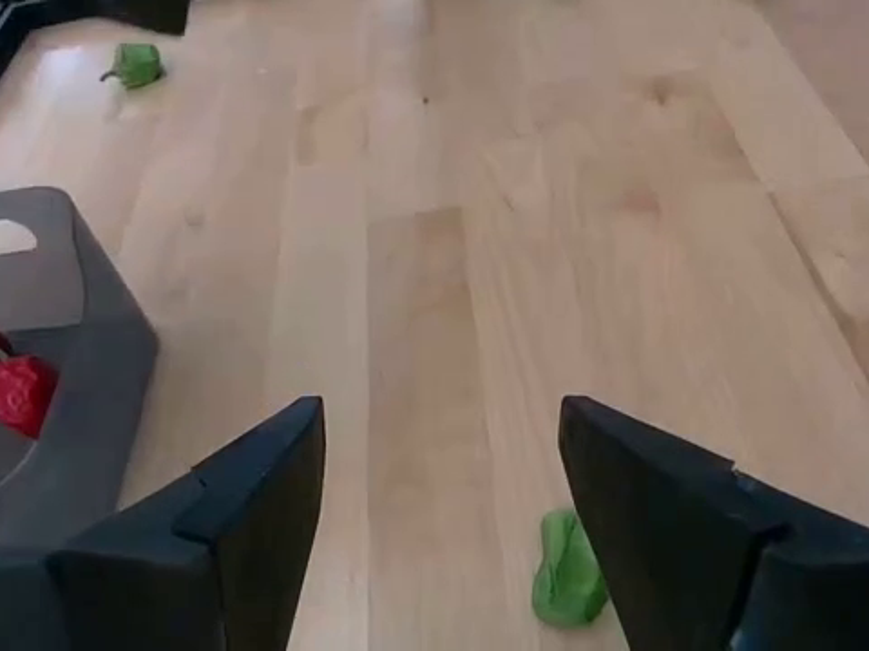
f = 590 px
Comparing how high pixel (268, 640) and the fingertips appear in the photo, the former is lower.
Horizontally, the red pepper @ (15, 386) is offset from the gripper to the left.
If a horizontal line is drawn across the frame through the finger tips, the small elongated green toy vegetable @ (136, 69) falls above it.
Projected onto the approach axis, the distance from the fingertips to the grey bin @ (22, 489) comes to 0.060 m.
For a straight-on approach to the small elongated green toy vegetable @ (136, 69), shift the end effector 0.191 m to the left and 0.089 m up.
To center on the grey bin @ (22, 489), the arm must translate left.
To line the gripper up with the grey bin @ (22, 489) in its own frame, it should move 0.128 m to the left and 0.055 m down.
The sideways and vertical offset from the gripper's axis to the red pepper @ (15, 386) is 0.171 m to the left and 0.051 m down.
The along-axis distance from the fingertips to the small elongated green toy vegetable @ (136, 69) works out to 0.349 m.
